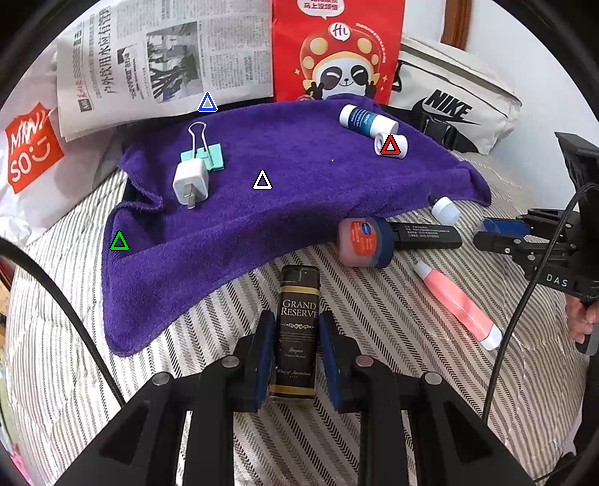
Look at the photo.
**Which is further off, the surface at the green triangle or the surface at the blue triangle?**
The surface at the blue triangle, it's more distant.

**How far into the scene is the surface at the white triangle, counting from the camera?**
That's 19.4 cm.

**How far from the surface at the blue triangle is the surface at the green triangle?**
Around 20.2 cm, point to point.

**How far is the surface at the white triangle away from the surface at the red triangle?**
Around 15.1 cm, point to point.

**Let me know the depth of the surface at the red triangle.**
Maybe 22.0 cm.

